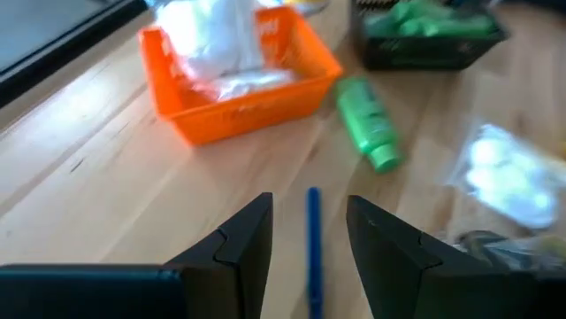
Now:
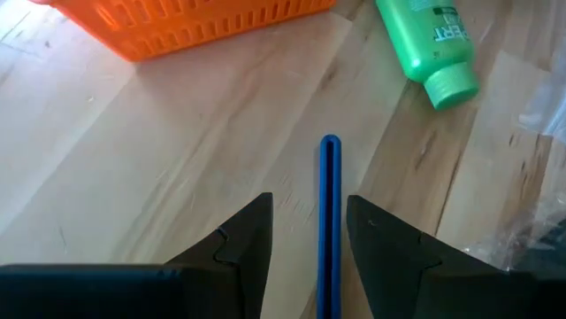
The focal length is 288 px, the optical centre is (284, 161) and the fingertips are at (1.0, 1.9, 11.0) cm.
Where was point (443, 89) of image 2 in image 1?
[379, 159]
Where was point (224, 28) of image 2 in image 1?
[249, 126]
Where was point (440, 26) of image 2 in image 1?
[375, 123]
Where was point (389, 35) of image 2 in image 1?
[347, 129]
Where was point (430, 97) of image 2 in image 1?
[372, 164]
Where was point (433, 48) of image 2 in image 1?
[371, 136]
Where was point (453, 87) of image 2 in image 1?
[384, 158]
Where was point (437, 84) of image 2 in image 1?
[375, 156]
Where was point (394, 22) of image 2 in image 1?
[349, 121]
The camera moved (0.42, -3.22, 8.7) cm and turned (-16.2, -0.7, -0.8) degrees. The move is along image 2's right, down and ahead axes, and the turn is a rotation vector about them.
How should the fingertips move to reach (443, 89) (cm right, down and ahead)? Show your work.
Match in image 1: (379, 159)
Lens distortion: small
Without the rotation = (379, 159) rotated by (16.2, 0.7, 0.8) degrees = (388, 76)
Parallax in x = 388 - 443 = -55 px
Pixels from centre = 388 - 284 = 104 px
Depth = (focal length × move right - pixels from centre × move ahead) / parallax = (288 × 0.42 - 104 × 8.7) / (-55) = (120.96 - 904.8) / (-55) = -783.84 / (-55) = 14.3 cm
Right of the camera ≈ 8.0 cm
Down from the camera ≈ -3.7 cm
Offset = (right, down, depth) - fingertips = (8.0, -3.7, 14.3) - (1.0, 1.9, 11.0) = (7.0, -5.6, 3.3) cm
Is that point where the fingertips would close? no
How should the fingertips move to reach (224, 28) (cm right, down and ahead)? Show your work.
Match in image 1: (249, 126)
Lens distortion: small
Without the rotation = (249, 126) rotated by (16.2, 0.7, 0.8) degrees = (251, 38)
Parallax in x = 251 - 224 = 27 px
Pixels from centre = 251 - 284 = -33 px
Depth = (focal length × move right - pixels from centre × move ahead) / parallax = (288 × 0.42 - (-33) × 8.7) / 27 = (120.96 - (-287.1)) / 27 = 408.06 / 27 = 15.1 cm
Right of the camera = (x - centre x) × depth / focal length = (224 - 284) × 15.1 / 288 = -3.1 cm
Down from the camera = (y - centre y) × depth / focal length = (28 - 161) × 15.1 / 288 = -7.0 cm
Offset = (right, down, depth) - fingertips = (-3.1, -7.0, 15.1) - (1.0, 1.9, 11.0) = (-4.1, -8.9, 4.1) cm
Is that point where the fingertips would close? no
